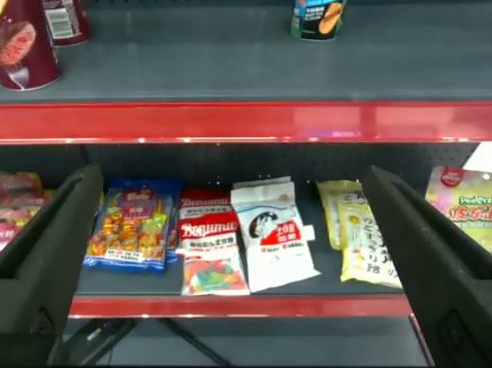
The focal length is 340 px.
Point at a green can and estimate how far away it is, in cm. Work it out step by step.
Pixel: (326, 21)
Edges: (292, 20), (341, 20)
Apparent span = 341 − 292 = 49 px
True span ≈ 6.1 cm
Depth = focal length × true span ÷ apparent span = 340 × 6.1 ÷ 49 = 42.3 cm
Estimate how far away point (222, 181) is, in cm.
81.7
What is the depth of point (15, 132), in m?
0.345
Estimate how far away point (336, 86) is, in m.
0.345
